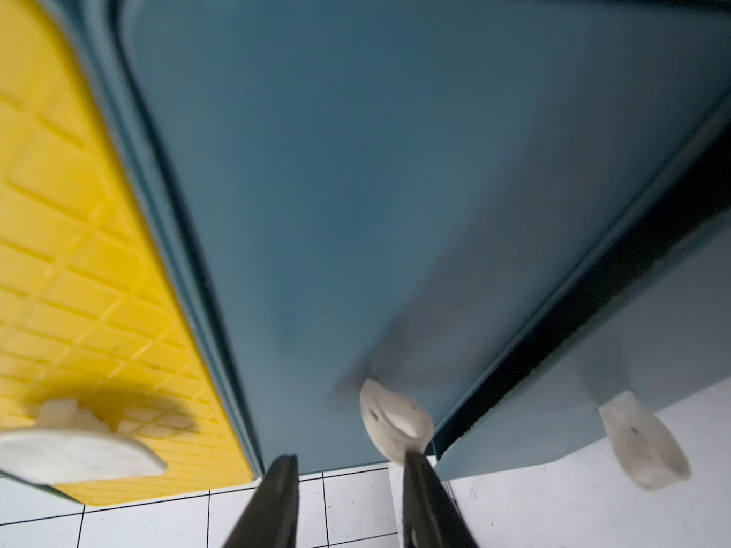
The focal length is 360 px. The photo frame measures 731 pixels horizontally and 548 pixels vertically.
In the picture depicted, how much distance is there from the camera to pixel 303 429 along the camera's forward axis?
128 millimetres

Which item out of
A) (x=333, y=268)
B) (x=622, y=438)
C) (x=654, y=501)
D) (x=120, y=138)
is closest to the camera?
(x=120, y=138)

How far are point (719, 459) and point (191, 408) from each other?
0.557 feet

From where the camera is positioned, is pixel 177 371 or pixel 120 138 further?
pixel 177 371

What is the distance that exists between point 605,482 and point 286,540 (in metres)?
0.156

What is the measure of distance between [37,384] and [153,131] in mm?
79

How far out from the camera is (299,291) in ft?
0.228

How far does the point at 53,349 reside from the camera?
0.075 meters

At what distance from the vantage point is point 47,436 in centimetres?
8.2

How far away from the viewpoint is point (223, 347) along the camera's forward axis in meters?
0.083

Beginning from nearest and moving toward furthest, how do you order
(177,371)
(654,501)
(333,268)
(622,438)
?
(333,268) → (177,371) → (622,438) → (654,501)

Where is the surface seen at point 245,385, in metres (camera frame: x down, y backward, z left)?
(0.028, -0.098, 0.033)

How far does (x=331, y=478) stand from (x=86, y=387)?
55.2 centimetres

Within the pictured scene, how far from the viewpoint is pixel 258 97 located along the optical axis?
0.139 ft

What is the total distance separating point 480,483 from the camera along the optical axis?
279 millimetres

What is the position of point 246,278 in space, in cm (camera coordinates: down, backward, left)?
(0.1, -6.5, 2.2)

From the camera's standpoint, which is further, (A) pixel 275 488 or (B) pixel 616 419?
(B) pixel 616 419

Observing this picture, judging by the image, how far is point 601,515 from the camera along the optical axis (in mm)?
170

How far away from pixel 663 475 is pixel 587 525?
0.102m

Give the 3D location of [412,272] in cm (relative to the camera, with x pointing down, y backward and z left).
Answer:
(0.0, -7.0, -0.9)

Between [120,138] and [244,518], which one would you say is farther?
[244,518]

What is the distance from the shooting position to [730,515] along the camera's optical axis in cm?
12.1

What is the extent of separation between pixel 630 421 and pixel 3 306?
0.155 meters
